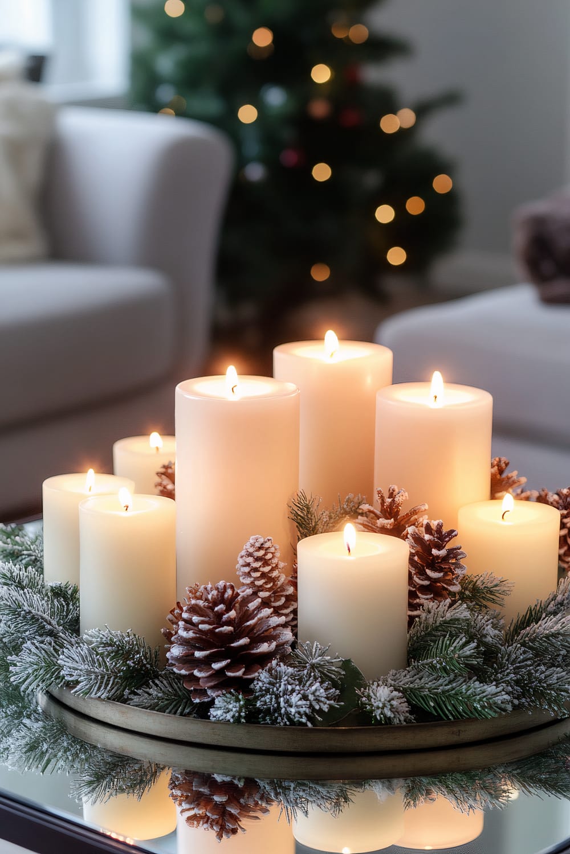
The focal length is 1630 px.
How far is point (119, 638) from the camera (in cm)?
98.1
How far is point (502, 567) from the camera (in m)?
1.025
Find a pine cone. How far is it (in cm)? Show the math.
Location: (225, 640)
Edges: (175, 672), (270, 609)
Size in the image = sqrt((270 - 175)^2 + (672 - 609)^2) = 114 px
Real size: about 6.7 cm
Depth = focal length * real size / size in the image = 1630 * 6.7 / 114 = 95.8 cm
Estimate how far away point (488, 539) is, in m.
1.019
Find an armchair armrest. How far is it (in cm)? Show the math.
Location: (141, 204)
Edges: (74, 107), (205, 348)
Size in the image = sqrt((205 - 74)^2 + (348 - 107)^2) = 274 px
Real size: about 44.6 cm
Depth = focal length * real size / size in the image = 1630 * 44.6 / 274 = 265.3 cm
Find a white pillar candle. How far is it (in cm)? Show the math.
Location: (232, 471)
Edges: (212, 582), (249, 377)
Size in the image = sqrt((249 - 212)^2 + (582 - 377)^2) = 208 px
Real size: about 12.9 cm
Depth = focal length * real size / size in the image = 1630 * 12.9 / 208 = 101.1 cm
